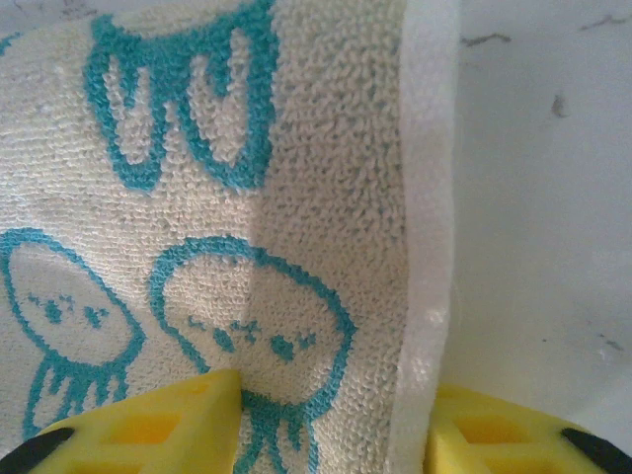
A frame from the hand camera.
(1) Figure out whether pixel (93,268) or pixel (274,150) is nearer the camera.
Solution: pixel (274,150)
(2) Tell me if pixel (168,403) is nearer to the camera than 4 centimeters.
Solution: no
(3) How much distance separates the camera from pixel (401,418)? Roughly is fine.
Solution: 7 centimeters
